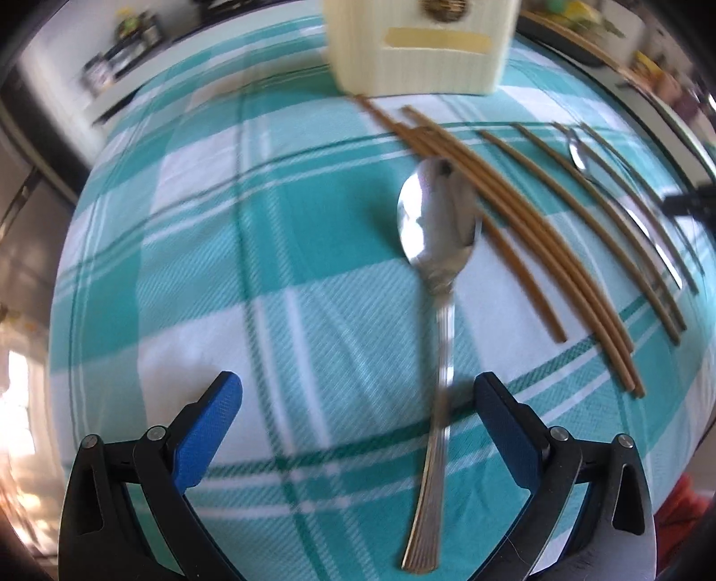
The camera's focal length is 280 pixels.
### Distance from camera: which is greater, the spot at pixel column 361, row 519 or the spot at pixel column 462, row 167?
the spot at pixel column 462, row 167

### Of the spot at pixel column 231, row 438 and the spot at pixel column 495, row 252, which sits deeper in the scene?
the spot at pixel column 495, row 252

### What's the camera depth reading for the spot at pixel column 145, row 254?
14.8 centimetres

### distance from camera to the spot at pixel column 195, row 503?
9.2 centimetres

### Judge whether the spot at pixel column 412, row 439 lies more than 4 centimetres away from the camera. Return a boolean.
true

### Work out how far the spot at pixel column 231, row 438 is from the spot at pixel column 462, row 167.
19.8 centimetres

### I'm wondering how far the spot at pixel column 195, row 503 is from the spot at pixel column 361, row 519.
8.4 centimetres

